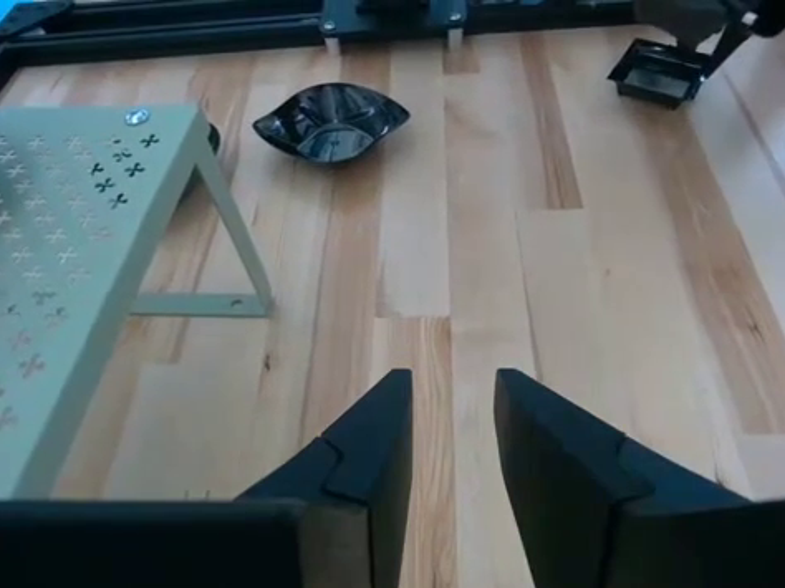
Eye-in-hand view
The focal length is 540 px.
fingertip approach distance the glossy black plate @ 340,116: 313 mm
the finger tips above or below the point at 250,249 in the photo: Below
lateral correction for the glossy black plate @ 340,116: Left: 60 mm
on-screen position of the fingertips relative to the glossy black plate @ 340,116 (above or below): Below
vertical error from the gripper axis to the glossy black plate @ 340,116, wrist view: Up: 50 mm
